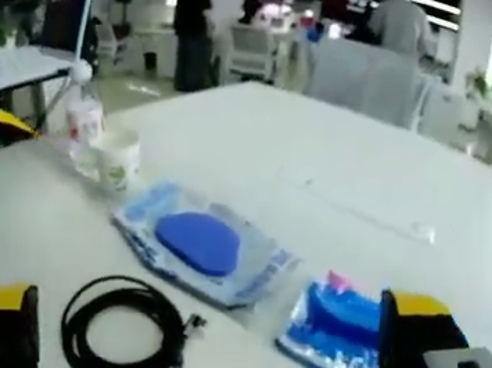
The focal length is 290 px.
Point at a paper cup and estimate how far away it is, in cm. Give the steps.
Pixel: (115, 150)
Edge pixels: (96, 160), (139, 160)
Size in the image = 139 − 96 = 43 px
Actual size ≈ 6.0 cm
Depth = focal length × actual size ÷ size in the image = 290 × 6.0 ÷ 43 = 40.5 cm
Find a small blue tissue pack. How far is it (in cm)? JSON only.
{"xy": [331, 334], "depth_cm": 21.8}
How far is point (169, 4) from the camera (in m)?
4.904
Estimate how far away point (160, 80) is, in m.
4.234
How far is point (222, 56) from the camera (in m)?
3.554
